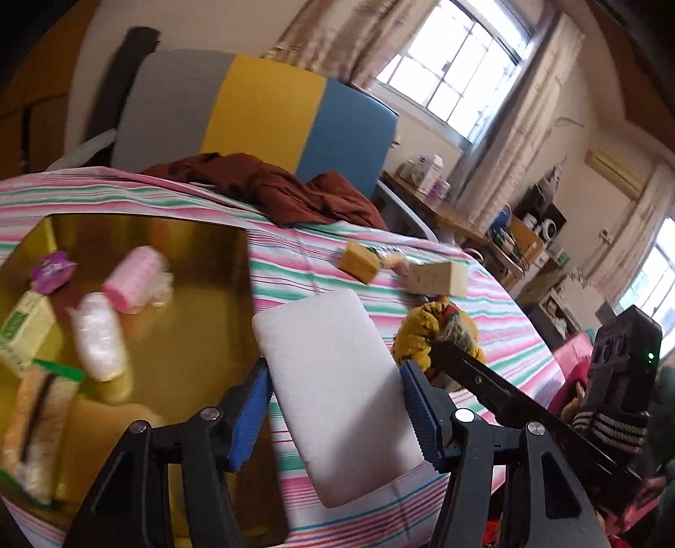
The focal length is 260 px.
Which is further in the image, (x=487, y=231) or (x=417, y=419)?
(x=487, y=231)

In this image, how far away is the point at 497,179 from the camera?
52.25 inches

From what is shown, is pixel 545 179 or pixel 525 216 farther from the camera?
pixel 525 216

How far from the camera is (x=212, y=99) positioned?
2.086ft

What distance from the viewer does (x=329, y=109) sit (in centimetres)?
81.8

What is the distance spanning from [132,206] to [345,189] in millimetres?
582

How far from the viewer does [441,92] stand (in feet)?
3.759

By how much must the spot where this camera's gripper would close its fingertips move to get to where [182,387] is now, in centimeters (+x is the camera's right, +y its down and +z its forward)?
(-11.9, 3.7, 3.5)

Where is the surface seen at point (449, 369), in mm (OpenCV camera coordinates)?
(70, 46, 146)

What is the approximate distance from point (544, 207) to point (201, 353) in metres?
2.782

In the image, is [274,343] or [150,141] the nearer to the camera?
[274,343]

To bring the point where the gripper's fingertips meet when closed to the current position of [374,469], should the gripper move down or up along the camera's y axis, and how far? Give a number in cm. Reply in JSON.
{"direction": "down", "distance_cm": 3.5}

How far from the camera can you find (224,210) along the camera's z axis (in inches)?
14.83

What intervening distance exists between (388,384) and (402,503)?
142 millimetres

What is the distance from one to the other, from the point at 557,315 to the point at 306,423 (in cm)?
298.3

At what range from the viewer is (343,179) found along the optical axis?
2.425 ft

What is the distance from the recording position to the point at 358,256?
0.378 m

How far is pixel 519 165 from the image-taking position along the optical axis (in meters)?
1.240

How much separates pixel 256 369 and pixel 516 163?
189.5cm

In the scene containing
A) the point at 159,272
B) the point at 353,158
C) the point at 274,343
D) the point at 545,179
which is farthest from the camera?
the point at 545,179

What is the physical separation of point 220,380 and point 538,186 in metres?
2.221

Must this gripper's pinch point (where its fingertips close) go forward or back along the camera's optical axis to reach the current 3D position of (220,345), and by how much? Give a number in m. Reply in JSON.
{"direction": "forward", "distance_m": 0.079}

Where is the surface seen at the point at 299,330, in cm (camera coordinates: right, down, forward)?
(-1.6, 1.6, 11.4)

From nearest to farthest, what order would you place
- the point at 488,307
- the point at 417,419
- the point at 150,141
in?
the point at 417,419 < the point at 488,307 < the point at 150,141

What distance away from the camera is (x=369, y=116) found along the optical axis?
0.895 m

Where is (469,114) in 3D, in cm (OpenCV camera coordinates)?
(94.0, -126.7, 131.8)

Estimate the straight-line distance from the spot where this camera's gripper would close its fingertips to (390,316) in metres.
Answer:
0.238
